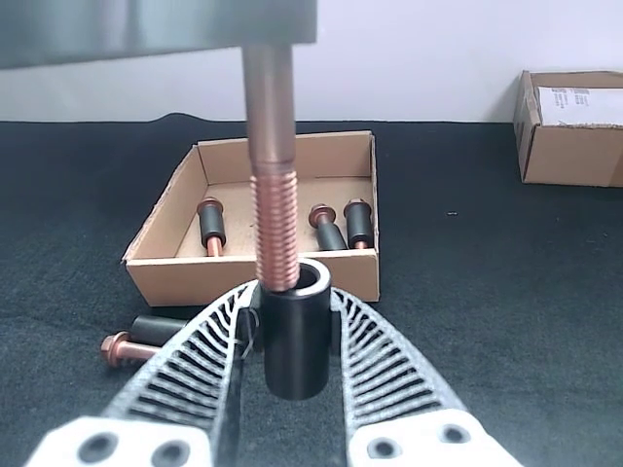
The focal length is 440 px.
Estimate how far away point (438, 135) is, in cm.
44.6
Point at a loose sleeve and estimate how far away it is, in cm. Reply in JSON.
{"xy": [157, 329], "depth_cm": 26.4}
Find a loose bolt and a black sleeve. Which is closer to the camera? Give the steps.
Loose bolt: pixel (122, 346), depth ≈ 26.4 cm
Black sleeve: pixel (295, 341), depth ≈ 11.6 cm
Depths: 11.6 < 26.4
Answer: black sleeve
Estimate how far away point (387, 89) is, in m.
0.455
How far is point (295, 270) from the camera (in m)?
0.111
